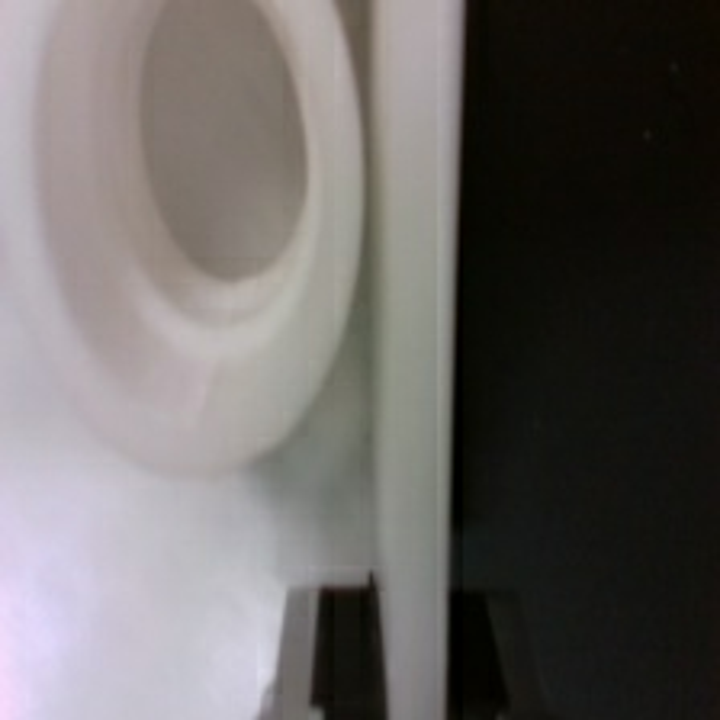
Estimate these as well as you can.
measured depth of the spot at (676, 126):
8.8 centimeters
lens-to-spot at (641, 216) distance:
9.1 centimeters
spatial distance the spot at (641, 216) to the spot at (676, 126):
1.0 centimeters
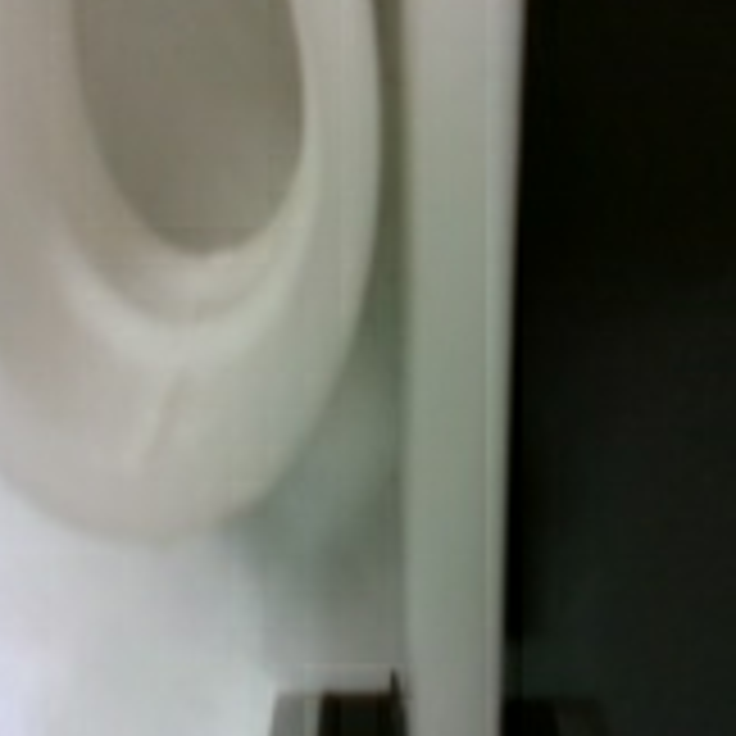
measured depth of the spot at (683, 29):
9.0 centimeters
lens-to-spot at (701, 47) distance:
9.0 centimeters
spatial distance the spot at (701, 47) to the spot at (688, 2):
0.4 centimeters
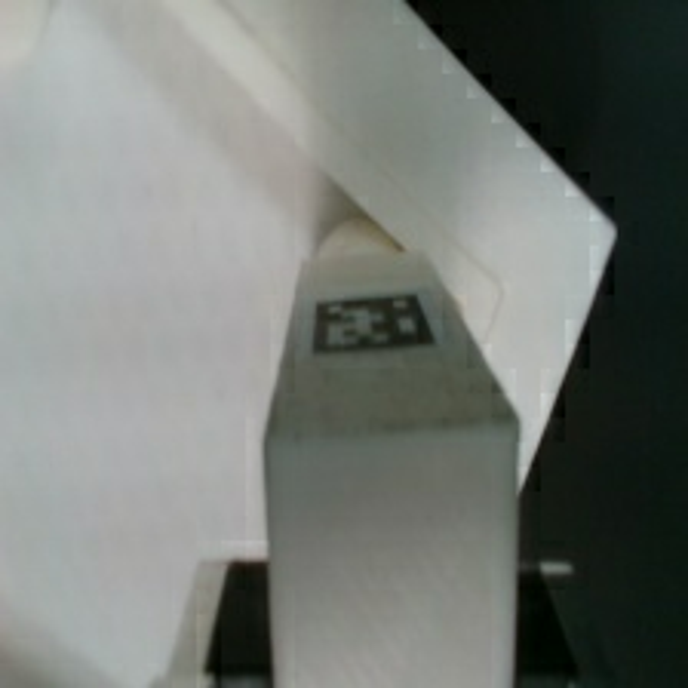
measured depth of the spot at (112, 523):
15.7 centimeters
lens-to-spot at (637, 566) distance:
16.4 centimeters
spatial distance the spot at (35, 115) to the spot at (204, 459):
7.3 centimeters
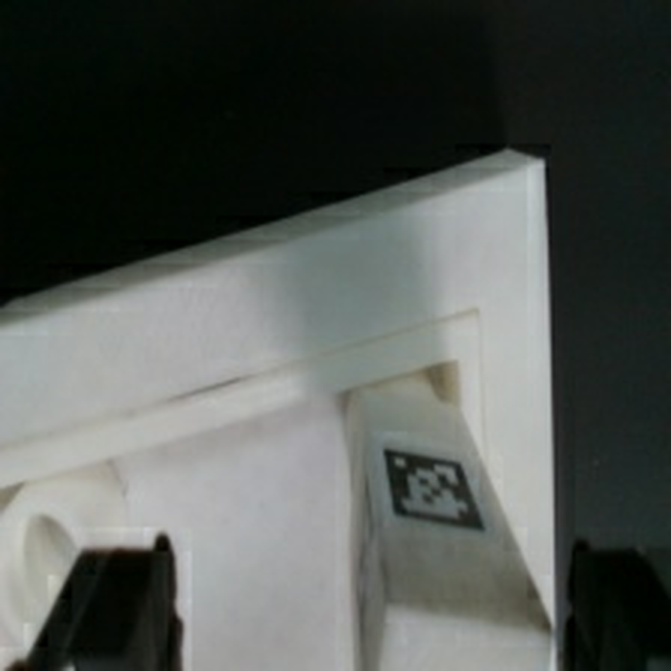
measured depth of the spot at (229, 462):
16.4 centimeters
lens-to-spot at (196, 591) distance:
17.2 centimeters
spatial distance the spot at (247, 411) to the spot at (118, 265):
5.5 centimeters
